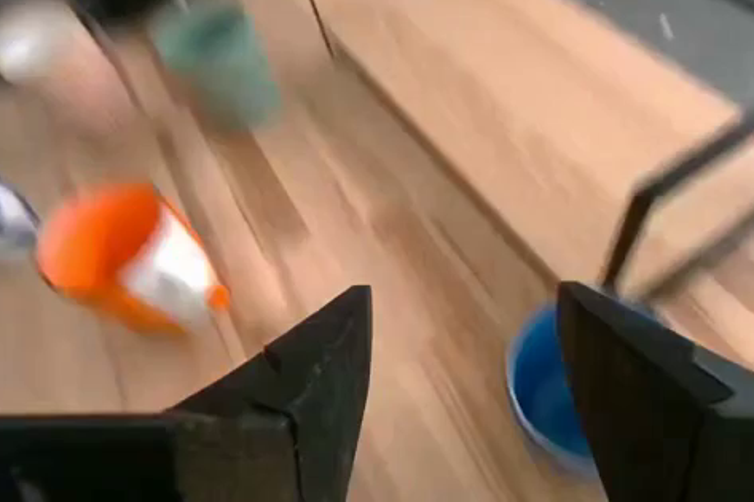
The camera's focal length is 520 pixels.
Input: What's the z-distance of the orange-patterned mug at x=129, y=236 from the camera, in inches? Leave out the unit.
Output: 14.8
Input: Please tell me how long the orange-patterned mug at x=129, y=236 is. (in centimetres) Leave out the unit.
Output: 11.5
